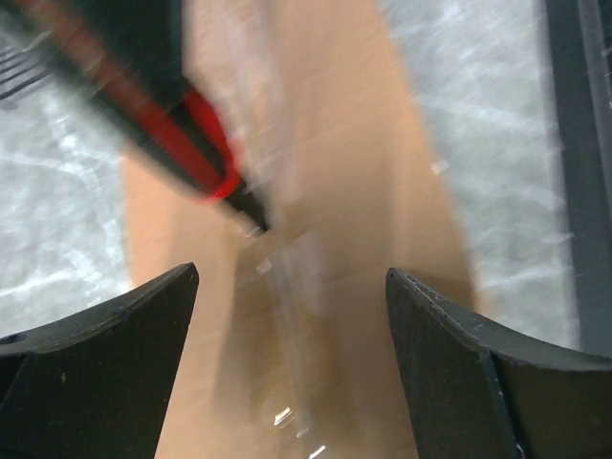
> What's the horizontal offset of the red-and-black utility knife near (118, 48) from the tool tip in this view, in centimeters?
3.8 cm left.
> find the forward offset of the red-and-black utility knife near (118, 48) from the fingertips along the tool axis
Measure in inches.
Around 0.3 in.
